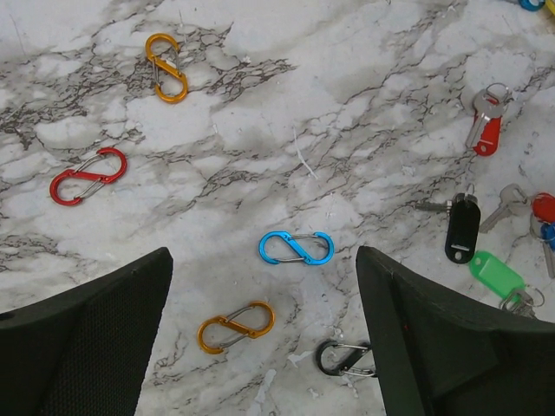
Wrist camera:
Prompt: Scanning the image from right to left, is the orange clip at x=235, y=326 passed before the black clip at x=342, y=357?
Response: No

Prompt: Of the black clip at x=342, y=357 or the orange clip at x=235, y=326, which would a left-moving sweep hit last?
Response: The orange clip

